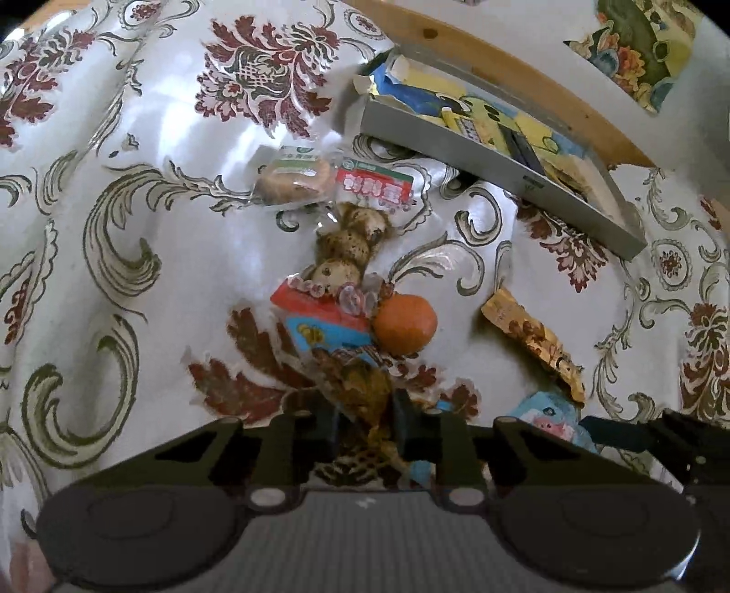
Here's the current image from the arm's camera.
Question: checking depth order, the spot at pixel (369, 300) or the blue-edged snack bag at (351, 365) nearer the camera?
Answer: Should be the blue-edged snack bag at (351, 365).

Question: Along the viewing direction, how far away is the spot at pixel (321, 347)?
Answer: That's 16.0 cm.

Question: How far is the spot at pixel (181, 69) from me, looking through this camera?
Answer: Approximately 17.9 cm.

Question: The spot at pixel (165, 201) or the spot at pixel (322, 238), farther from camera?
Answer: The spot at pixel (322, 238) is the farther one.

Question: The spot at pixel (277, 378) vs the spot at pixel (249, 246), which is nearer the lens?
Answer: The spot at pixel (277, 378) is nearer.

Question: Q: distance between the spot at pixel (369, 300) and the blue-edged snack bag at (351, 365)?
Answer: It comes to 7.4 cm.

